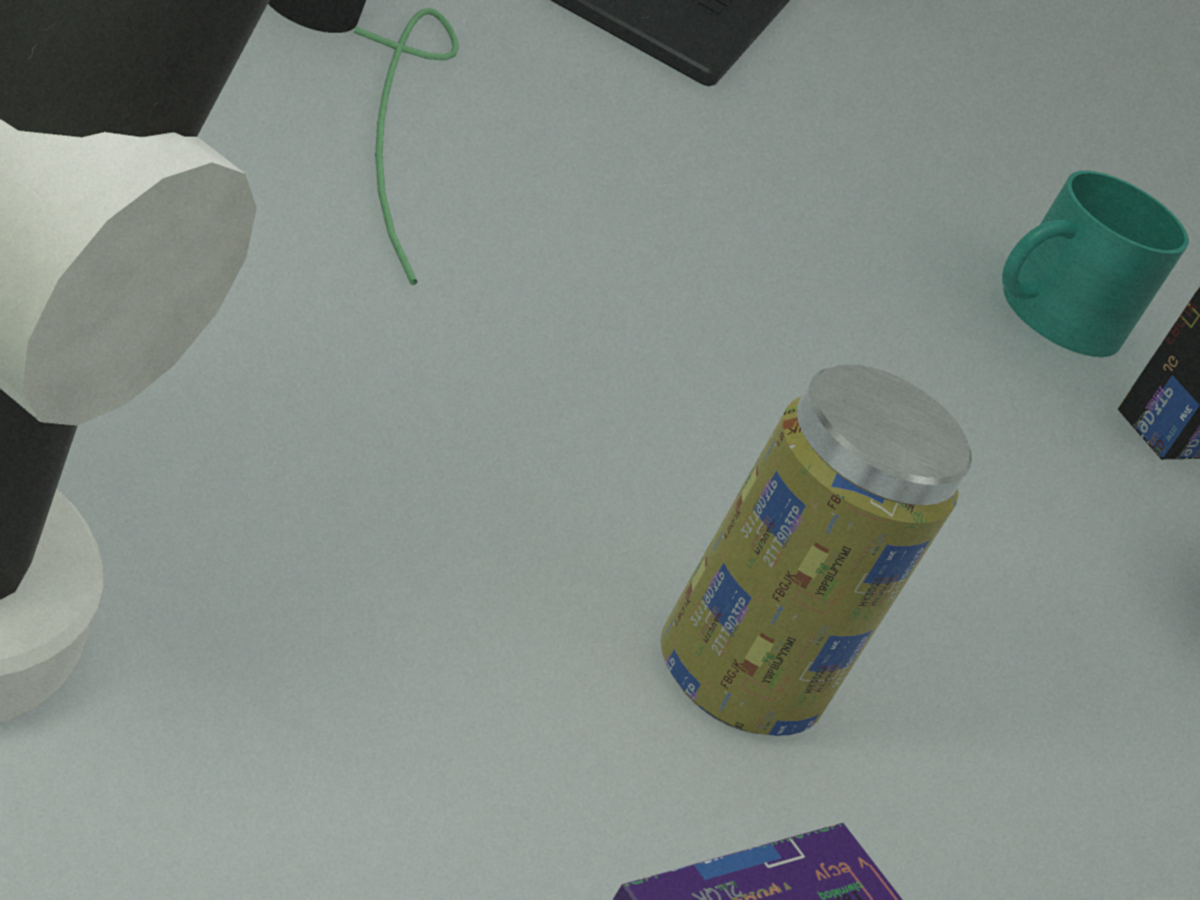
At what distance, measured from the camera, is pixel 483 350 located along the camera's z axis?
1.13 m

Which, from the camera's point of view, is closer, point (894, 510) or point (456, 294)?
point (894, 510)

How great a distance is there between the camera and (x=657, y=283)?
4.095 feet

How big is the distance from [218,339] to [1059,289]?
0.56 metres

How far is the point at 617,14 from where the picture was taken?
57.84 inches

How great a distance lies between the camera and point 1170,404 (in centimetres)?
131.2

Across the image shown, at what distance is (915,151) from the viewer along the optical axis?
1.52 meters

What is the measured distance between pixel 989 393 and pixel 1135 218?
192 millimetres

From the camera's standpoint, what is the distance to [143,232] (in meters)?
0.70

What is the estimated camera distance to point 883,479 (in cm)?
89.6

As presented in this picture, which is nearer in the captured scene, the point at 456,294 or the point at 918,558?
the point at 918,558

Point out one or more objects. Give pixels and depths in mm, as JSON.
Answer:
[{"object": "jar", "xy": [815, 549], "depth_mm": 917}]

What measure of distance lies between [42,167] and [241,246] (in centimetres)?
9.0

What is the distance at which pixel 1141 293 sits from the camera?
136.2 cm

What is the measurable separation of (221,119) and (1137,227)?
22.76 inches

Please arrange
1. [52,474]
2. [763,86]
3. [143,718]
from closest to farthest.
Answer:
1. [52,474]
2. [143,718]
3. [763,86]

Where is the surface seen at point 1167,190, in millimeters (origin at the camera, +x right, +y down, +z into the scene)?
(412, -188, 1637)

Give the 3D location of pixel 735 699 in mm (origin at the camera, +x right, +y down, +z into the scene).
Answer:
(58, 107, 965)
